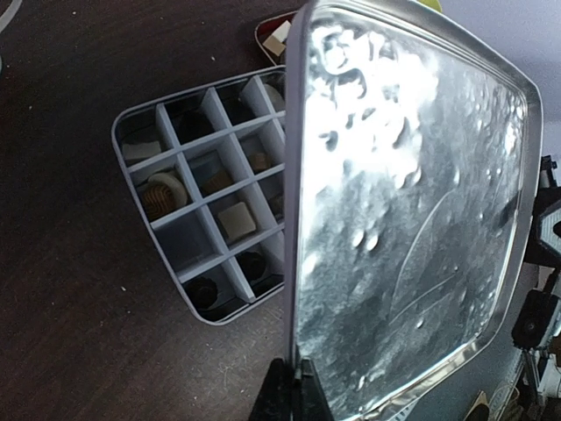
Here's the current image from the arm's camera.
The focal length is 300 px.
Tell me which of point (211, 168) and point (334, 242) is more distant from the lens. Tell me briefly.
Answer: Depth comparison of point (211, 168) and point (334, 242): the farther is point (211, 168).
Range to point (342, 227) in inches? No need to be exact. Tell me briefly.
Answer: The depth of point (342, 227) is 4 inches.
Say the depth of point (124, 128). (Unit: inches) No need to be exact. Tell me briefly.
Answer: The camera is separated from point (124, 128) by 8 inches.
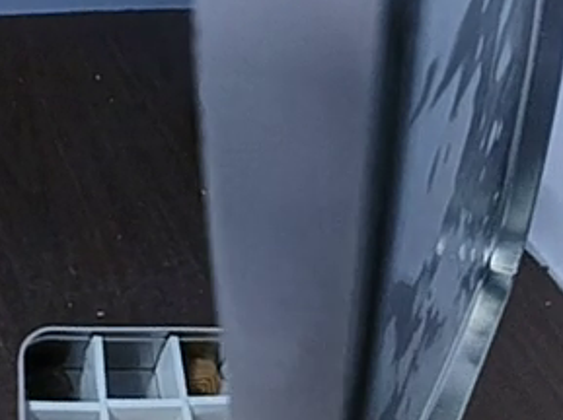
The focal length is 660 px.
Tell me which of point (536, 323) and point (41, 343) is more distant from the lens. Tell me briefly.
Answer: Depth comparison of point (536, 323) and point (41, 343): the farther is point (536, 323).
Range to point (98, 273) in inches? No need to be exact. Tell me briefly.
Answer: The depth of point (98, 273) is 18 inches.
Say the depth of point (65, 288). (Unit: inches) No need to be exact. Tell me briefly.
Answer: The camera is separated from point (65, 288) by 17 inches.
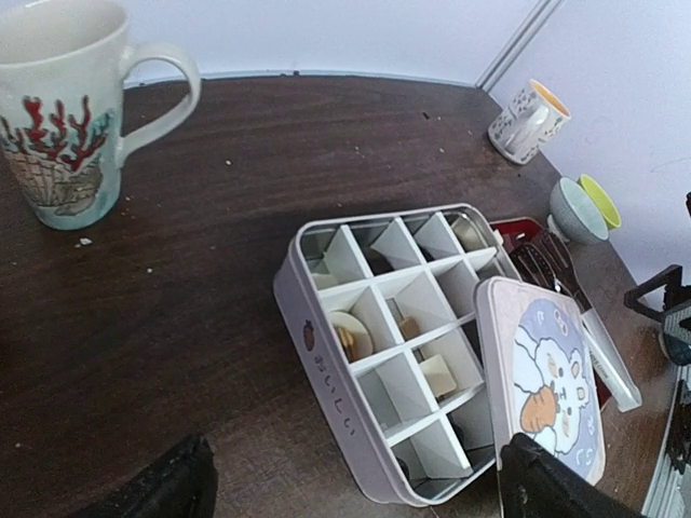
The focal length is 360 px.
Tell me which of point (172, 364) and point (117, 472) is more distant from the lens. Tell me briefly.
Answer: Depth comparison of point (172, 364) and point (117, 472): the farther is point (172, 364).
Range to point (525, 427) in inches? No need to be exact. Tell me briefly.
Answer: The depth of point (525, 427) is 8 inches.
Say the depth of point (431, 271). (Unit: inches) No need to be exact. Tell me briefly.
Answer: The camera is separated from point (431, 271) by 10 inches.
